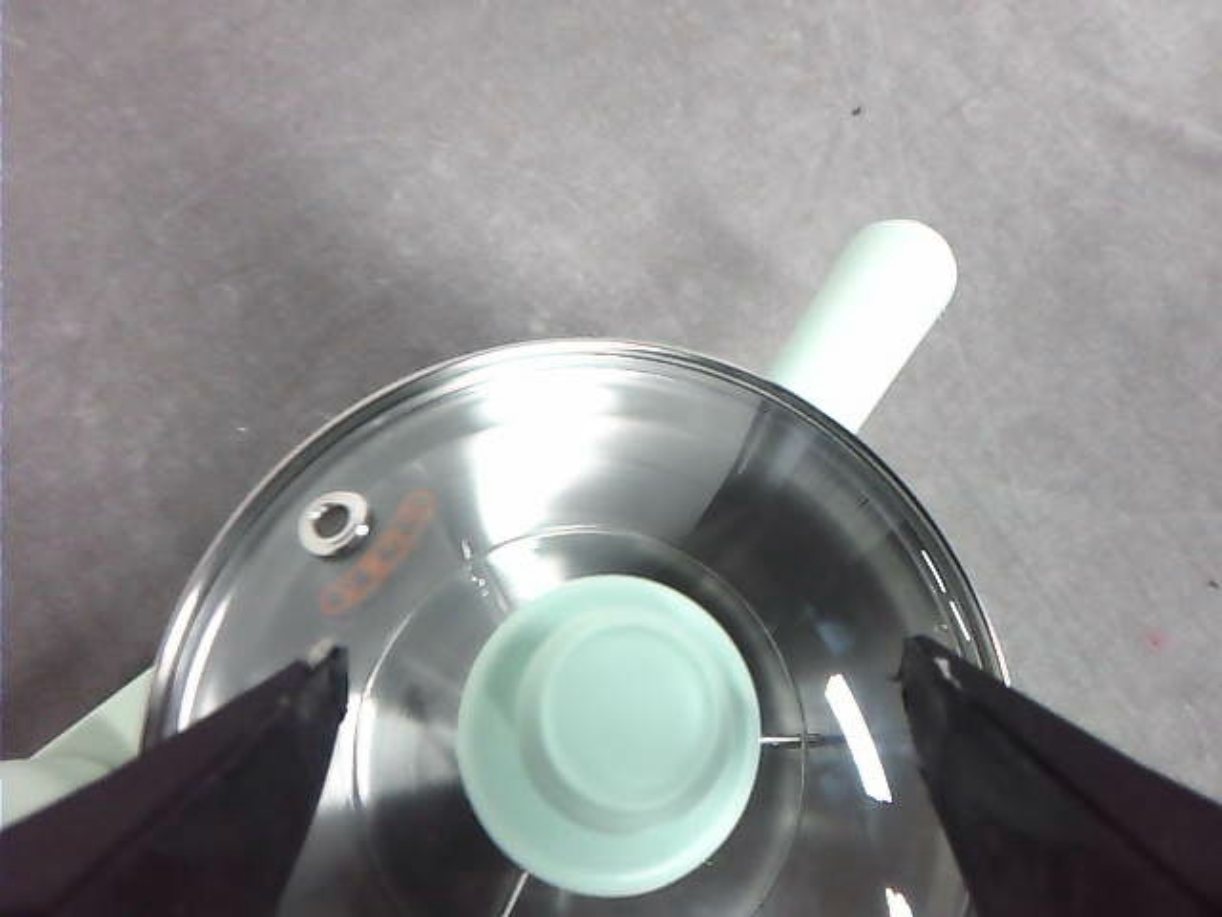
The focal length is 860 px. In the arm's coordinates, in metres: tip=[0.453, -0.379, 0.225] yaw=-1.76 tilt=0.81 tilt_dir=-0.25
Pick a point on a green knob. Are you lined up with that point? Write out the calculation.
Green knob: at (611, 734)
Where the gripper would land if lowered vertically: (632, 667)
Gap right in the image ~ -0.002 m
Gap up in the image ~ -0.009 m
Image right, in the arm's axes = (cos(yaw), sin(yaw)) = (cos(-1.76), sin(-1.76)) = (-0.188, -0.982)
Image up, in the arm's axes = (-sin(yaw), cos(yaw)) = (0.982, -0.188)
Move = gap right * image right + gap up * image up = -0.002 * (-0.188, -0.982) + (-0.009) * (0.982, -0.188) = (-0.008, 0.004) m
Goal = tip + move = (0.453, -0.379) + (-0.008, 0.004) = (0.445, -0.375) m
Distance to move = sqrt((-0.008)**2 + 0.004**2) = 0.009 m
Lined up (within 0.02 m)? 0.009 < 0.02, so yes
